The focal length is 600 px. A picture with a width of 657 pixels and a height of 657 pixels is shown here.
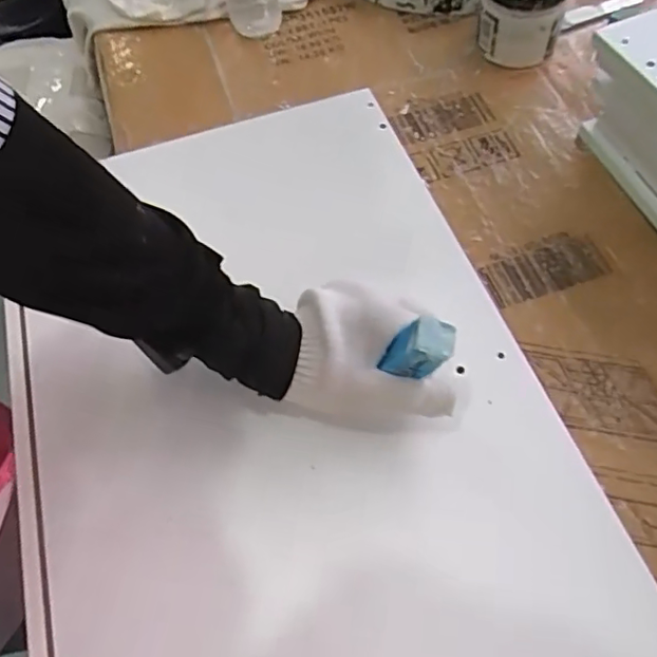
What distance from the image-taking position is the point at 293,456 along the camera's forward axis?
40.7cm

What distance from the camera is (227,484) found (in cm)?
40.6

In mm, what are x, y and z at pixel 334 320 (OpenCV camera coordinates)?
(4, -5, 382)

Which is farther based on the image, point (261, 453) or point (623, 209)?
point (623, 209)

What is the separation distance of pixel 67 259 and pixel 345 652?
0.262 metres

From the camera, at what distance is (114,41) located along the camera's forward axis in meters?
0.655

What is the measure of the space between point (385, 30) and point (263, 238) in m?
0.251

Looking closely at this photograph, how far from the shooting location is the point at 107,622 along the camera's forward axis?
37.2 centimetres

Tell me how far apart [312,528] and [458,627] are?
0.105 meters

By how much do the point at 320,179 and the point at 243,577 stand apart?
1.148 ft

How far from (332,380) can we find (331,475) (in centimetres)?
6.9

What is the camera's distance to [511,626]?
1.132 ft

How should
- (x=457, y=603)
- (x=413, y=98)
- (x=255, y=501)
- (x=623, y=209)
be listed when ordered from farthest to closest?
(x=413, y=98)
(x=623, y=209)
(x=255, y=501)
(x=457, y=603)

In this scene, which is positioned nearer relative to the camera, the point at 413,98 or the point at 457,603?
the point at 457,603

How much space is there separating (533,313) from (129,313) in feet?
0.958

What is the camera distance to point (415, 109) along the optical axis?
0.564 m

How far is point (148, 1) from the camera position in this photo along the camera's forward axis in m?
0.637

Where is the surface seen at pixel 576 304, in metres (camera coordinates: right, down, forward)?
(0.188, -0.018, 0.448)

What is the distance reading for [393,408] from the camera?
1.239ft

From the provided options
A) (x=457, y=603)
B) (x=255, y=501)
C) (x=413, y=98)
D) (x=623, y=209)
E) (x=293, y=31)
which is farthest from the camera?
(x=293, y=31)

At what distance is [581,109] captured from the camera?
55.7 centimetres

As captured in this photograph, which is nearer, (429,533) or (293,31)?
(429,533)

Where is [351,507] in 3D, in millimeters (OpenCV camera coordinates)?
(15, 115, 390)
